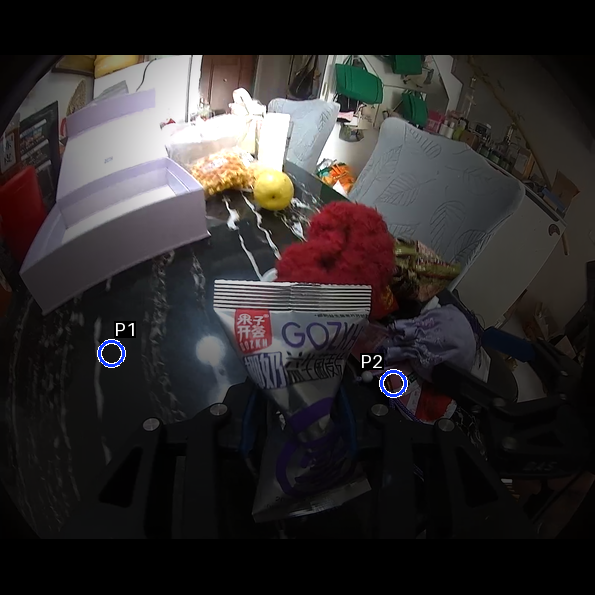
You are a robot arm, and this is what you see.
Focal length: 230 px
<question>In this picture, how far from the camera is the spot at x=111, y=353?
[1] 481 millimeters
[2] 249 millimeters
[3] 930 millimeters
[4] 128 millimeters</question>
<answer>4</answer>
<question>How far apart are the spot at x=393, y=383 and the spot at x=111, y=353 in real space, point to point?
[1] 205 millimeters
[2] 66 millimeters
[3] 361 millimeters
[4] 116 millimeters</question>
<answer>1</answer>
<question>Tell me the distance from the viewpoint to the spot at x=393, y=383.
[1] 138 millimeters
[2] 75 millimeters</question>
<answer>1</answer>
